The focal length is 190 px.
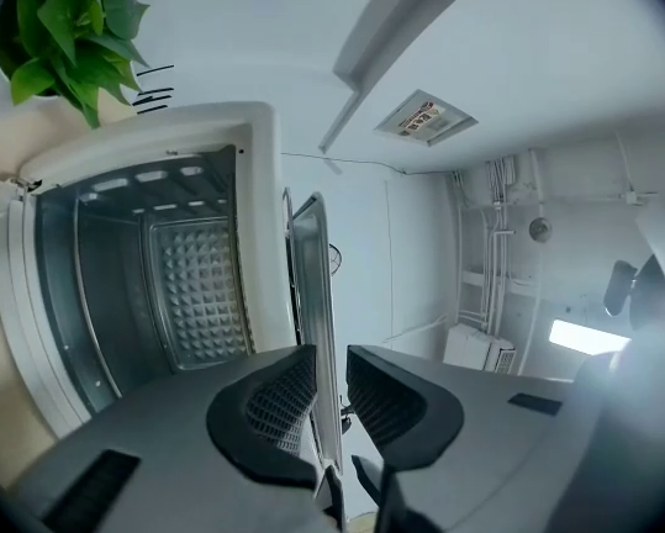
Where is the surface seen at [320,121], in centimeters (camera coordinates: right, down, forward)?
(-7.9, -91.5, 97.8)

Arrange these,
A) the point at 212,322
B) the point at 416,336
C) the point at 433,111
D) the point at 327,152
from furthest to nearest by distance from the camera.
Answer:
1. the point at 416,336
2. the point at 327,152
3. the point at 433,111
4. the point at 212,322

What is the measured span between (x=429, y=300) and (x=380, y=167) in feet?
5.094

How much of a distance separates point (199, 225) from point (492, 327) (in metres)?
2.572

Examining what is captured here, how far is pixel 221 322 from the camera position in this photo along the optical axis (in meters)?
0.331

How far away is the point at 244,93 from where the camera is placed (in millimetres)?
653

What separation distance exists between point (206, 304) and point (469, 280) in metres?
2.489

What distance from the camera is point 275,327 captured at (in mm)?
124

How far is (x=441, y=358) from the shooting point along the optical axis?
7.216 feet

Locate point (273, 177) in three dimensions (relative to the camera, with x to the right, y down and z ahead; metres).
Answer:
(-0.036, -0.053, 0.101)

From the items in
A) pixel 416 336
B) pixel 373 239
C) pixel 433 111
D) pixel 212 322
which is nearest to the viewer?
pixel 212 322

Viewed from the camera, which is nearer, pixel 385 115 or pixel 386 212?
pixel 385 115

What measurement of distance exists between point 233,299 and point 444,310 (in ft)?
7.904

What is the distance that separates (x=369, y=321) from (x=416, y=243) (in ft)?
3.070

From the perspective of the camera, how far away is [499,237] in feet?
4.974

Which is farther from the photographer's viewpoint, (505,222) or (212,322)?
(505,222)

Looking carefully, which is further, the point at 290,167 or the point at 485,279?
the point at 485,279

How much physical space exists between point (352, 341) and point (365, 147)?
1.711 metres

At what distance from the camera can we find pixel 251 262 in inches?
4.18

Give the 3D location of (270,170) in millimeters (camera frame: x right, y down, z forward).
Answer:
(-37, -57, 100)

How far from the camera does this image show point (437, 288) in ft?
6.600

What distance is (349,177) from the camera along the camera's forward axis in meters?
1.537

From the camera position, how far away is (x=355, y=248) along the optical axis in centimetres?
164.0
